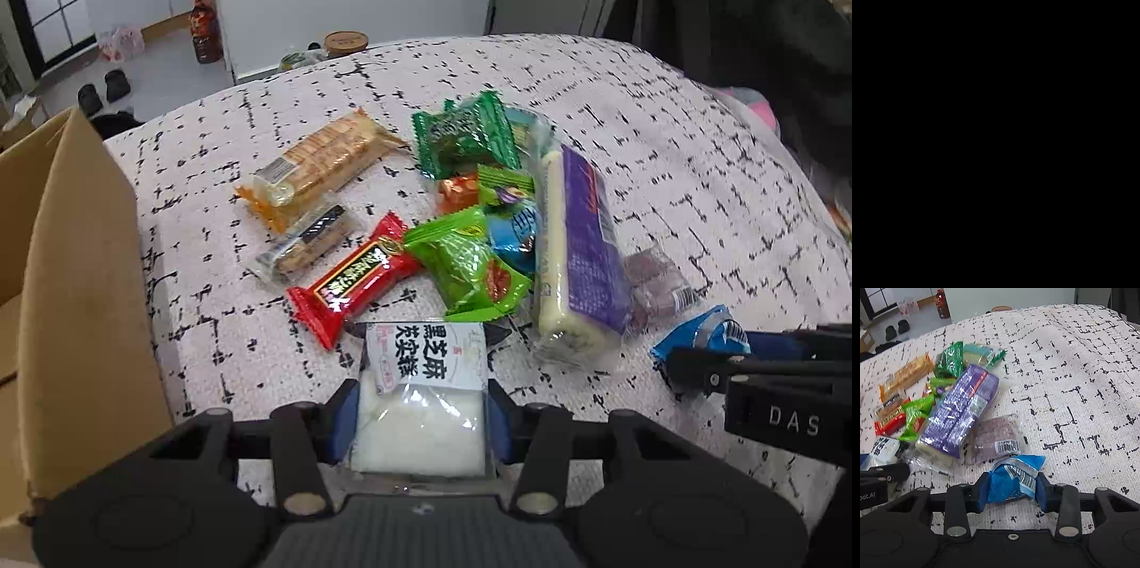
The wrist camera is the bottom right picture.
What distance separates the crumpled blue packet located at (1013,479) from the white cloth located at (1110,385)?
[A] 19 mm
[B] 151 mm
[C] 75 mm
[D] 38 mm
B

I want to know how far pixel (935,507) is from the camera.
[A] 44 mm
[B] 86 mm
B

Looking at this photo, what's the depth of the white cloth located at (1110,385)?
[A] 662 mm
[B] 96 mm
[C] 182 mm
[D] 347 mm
C

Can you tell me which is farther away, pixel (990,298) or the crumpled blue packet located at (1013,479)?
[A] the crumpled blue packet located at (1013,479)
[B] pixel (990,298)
B

